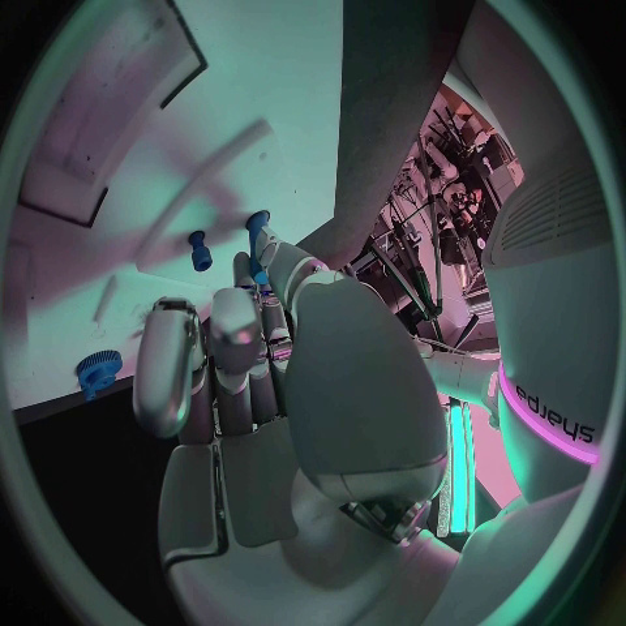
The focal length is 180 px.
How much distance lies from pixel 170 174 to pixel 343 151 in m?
0.135

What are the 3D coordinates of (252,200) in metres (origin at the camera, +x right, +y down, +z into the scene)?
(-0.040, -0.064, 0.112)

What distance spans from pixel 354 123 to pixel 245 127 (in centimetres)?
8.8

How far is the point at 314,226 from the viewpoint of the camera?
0.222 metres

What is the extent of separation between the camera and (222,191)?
0.289 ft

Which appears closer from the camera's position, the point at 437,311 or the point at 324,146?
the point at 324,146

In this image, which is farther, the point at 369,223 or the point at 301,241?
the point at 369,223

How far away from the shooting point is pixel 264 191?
0.112 m

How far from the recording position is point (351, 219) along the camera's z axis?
0.287 m

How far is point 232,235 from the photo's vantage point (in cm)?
12.9

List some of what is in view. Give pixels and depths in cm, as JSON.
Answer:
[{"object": "blue peg", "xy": [253, 232], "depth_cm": 12.2}]

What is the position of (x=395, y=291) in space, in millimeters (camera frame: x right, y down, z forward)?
(738, -144, 1367)

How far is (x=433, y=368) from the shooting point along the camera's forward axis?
1.276 ft

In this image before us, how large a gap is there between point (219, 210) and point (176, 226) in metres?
0.029

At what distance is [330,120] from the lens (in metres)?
0.092

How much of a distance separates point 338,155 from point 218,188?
0.342 feet

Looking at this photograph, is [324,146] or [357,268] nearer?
[324,146]

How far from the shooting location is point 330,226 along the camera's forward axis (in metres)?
0.257
